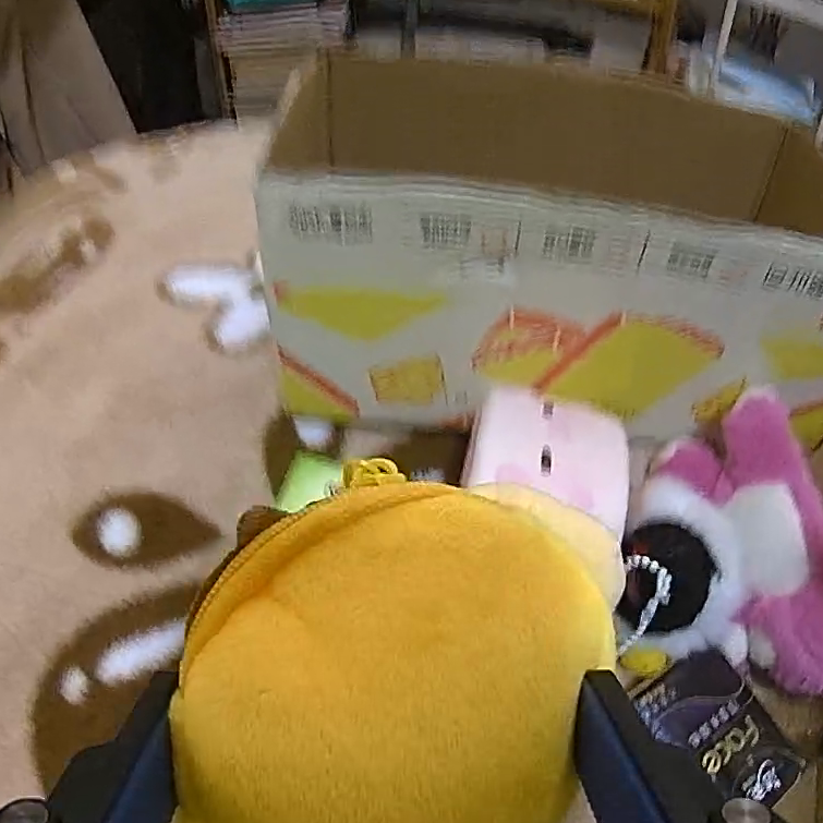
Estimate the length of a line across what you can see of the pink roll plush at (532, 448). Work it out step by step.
Physical span ≈ 5.5 cm
Edges: (473, 424), (629, 489)
Span in pixels = sqrt((629 - 473)^2 + (489 - 424)^2) = 169 px
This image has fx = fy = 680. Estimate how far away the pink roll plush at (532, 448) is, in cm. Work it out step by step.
Distance = focal length * physical span / span in pixels = 680 * 5.5 / 169 = 22.1 cm
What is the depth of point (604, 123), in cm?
27.8
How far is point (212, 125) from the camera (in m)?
0.961
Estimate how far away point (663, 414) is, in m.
0.255
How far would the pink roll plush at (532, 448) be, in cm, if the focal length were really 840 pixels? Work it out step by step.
Distance = focal length * physical span / span in pixels = 840 * 5.5 / 169 = 27.3 cm
